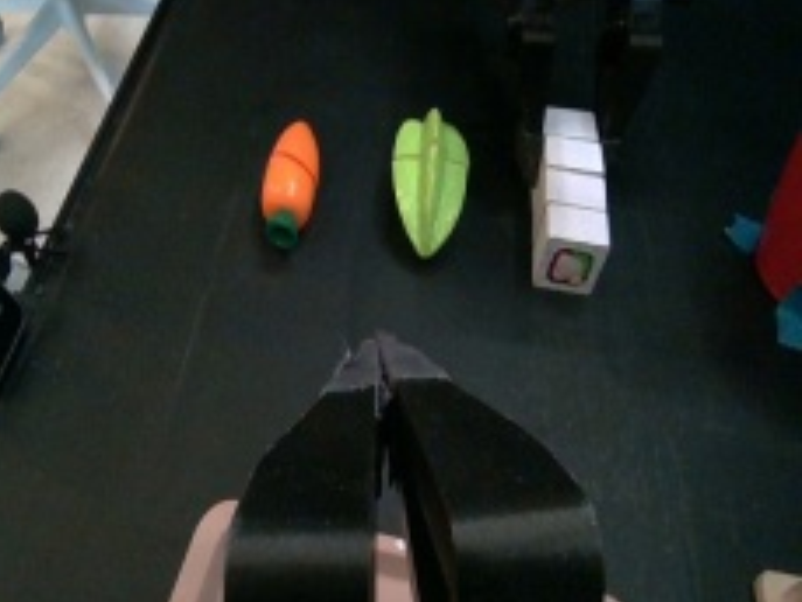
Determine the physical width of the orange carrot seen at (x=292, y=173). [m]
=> The orange carrot seen at (x=292, y=173): about 0.033 meters.
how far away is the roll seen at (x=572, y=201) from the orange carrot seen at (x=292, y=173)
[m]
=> I get 0.169 meters.
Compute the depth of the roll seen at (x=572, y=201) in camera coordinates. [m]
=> I'd say 0.320 meters.
